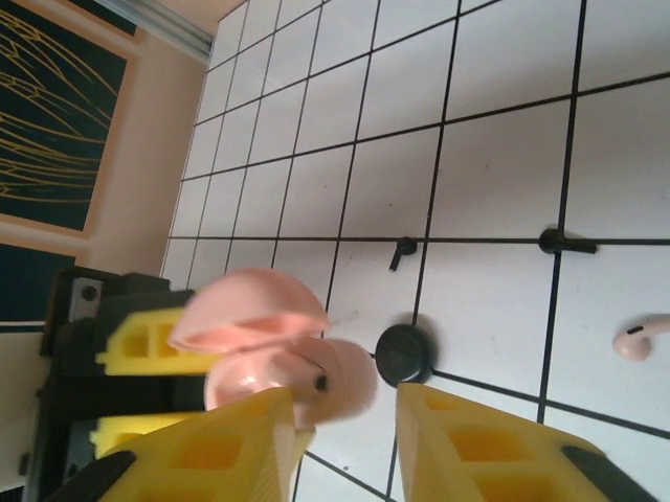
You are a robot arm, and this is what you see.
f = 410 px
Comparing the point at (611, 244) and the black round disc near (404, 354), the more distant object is the black round disc near (404, 354).
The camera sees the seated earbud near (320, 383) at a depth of 9.9 cm.
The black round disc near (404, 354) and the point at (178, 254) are 46.6 cm apart.
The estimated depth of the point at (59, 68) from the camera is 64.5 cm.
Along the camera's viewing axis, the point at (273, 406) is 7.8 cm out.
